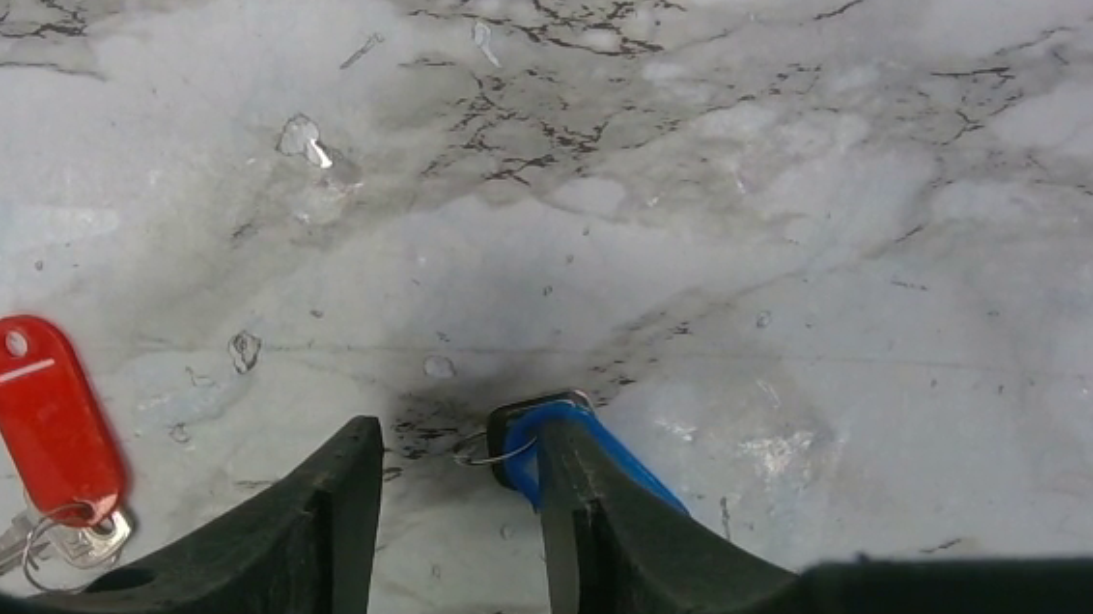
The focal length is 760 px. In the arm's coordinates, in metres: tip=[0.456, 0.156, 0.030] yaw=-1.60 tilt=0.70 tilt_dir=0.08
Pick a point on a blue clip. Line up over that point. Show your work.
Blue clip: at (522, 441)
Spot straight below the gripper: (465, 414)
Gap right in the picture ≈ 0.012 m
Gap up in the picture ≈ -0.005 m
Picture right, in the arm's axes = (cos(yaw), sin(yaw)) = (cos(-1.60), sin(-1.60)) = (-0.029, -1.000)
Picture up, in the arm's axes = (-sin(yaw), cos(yaw)) = (1.000, -0.029)
Move = gap right × picture right + gap up × picture up = 0.012 × (-0.029, -1.000) + (-0.005) × (1.000, -0.029) = (-0.005, -0.012) m
Target = tip + move = (0.456, 0.156) + (-0.005, -0.012) = (0.451, 0.144) m
Length of the move = √((-0.005)² + (-0.012)²) = 0.013 m
Already lined up (within 0.02 m)? 0.013 < 0.02, so yes
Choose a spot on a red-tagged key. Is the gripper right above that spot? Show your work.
Red-tagged key: at (33, 383)
Spot straight below the gripper: (465, 414)
Gap right in the picture ≈ -0.093 m
Gap up in the picture ≈ 0.006 m
Picture right, in the arm's axes = (cos(yaw), sin(yaw)) = (cos(-1.60), sin(-1.60)) = (-0.029, -1.000)
Picture up, in the arm's axes = (-sin(yaw), cos(yaw)) = (1.000, -0.029)
Move = gap right × picture right + gap up × picture up = -0.093 × (-0.029, -1.000) + 0.006 × (1.000, -0.029) = (0.009, 0.093) m
Target = tip + move = (0.456, 0.156) + (0.009, 0.093) = (0.465, 0.249) m
Length of the move = √(0.009² + 0.093²) = 0.093 m
Lined up (within 0.02 m)? 0.093 ≥ 0.02, so no
